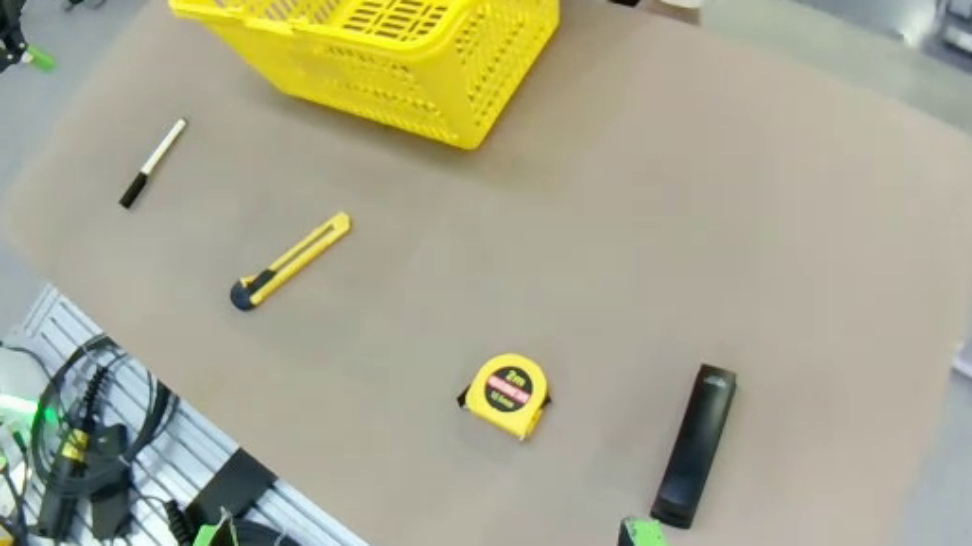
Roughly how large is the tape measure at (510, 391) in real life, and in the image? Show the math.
Real size ≈ 6.2 cm
Edges: (476, 372), (542, 409)
Apparent size = sqrt((542 - 476)^2 + (409 - 372)^2) = 76 px
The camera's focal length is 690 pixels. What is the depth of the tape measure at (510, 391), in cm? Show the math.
Depth = focal length * real size / apparent size = 690 * 6.2 / 76 = 56.3 cm
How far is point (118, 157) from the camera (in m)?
0.854
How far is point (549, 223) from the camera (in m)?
0.604
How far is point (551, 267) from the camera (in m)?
0.588
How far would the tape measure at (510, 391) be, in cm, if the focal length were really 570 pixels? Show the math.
Depth = focal length * real size / apparent size = 570 * 6.2 / 76 = 46.5 cm
